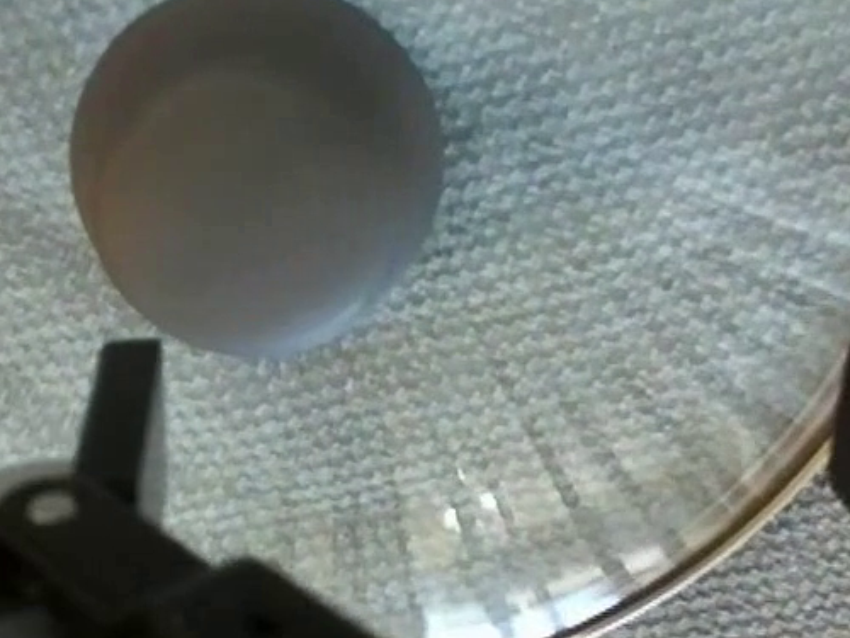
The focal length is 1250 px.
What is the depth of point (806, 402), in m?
0.260
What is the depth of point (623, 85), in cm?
24.0
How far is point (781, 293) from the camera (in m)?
0.252
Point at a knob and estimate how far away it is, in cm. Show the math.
Pixel: (257, 164)
Endpoints: (121, 293), (385, 29)
Span in the image = √((385 − 121)² + (293 − 29)²) = 373 px
Physical span ≈ 6.5 cm
Depth = focal length × physical span ÷ span in the image = 1250 × 6.5 ÷ 373 = 21.8 cm
